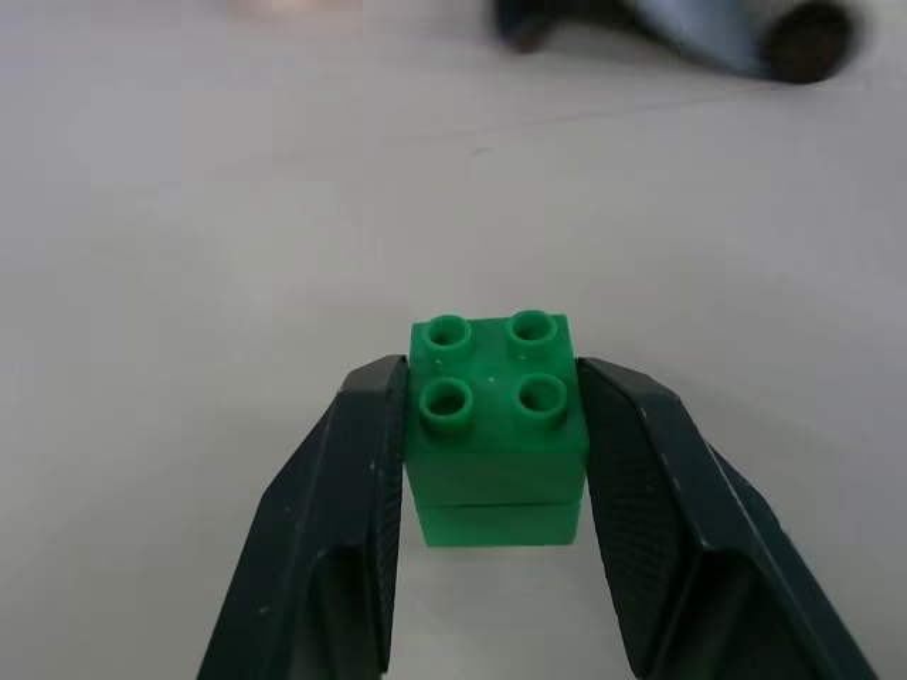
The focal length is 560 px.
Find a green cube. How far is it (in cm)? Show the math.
Location: (496, 427)
Endpoints: (497, 318), (497, 546)
Size in the image = 546 - 318 = 228 px
Real size ≈ 4.1 cm
Depth = focal length * real size / size in the image = 560 * 4.1 / 228 = 10.1 cm
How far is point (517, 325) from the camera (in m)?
0.102
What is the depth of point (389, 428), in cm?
7.4
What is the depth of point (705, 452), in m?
0.067
